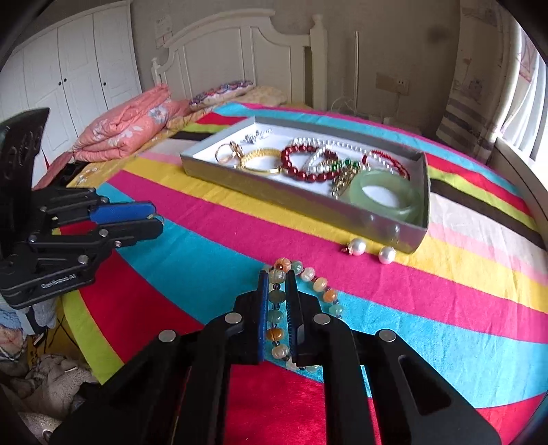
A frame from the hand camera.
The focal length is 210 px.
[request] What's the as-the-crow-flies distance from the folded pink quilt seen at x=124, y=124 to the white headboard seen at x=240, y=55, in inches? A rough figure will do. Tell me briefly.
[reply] Roughly 31 inches in a straight line.
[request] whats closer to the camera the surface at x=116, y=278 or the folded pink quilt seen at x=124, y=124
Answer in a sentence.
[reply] The surface at x=116, y=278 is closer to the camera.
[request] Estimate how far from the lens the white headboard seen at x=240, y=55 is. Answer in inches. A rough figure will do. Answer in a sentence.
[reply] I'd say 38 inches.
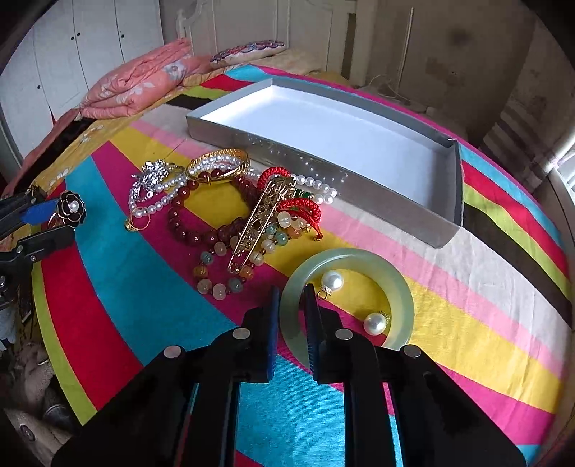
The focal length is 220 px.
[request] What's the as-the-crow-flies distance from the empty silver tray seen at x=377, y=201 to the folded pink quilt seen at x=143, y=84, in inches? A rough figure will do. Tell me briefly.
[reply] Roughly 44 inches in a straight line.
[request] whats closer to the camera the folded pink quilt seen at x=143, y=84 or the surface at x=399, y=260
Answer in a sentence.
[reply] The surface at x=399, y=260 is closer to the camera.
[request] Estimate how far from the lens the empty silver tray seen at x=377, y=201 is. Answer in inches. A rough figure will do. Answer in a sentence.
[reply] I'd say 6 inches.
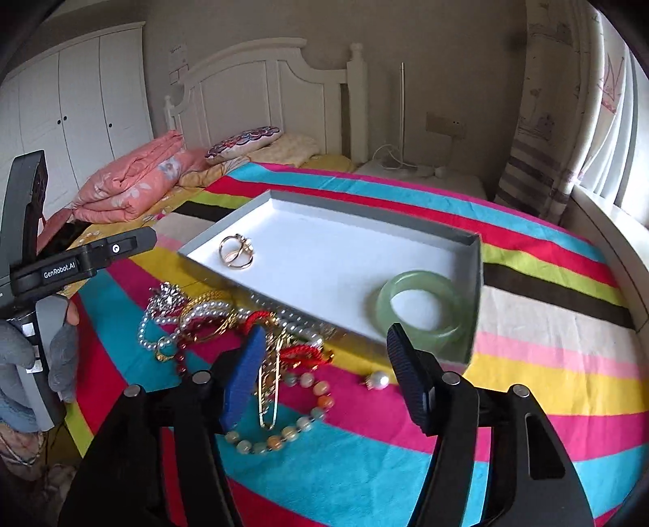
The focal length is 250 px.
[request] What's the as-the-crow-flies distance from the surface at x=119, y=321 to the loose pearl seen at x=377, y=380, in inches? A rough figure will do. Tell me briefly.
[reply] Roughly 11 inches in a straight line.
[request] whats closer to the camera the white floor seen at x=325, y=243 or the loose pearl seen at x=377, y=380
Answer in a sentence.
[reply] The loose pearl is closer to the camera.
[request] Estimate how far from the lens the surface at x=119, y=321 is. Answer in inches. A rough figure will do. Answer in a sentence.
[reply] I'd say 8 inches.
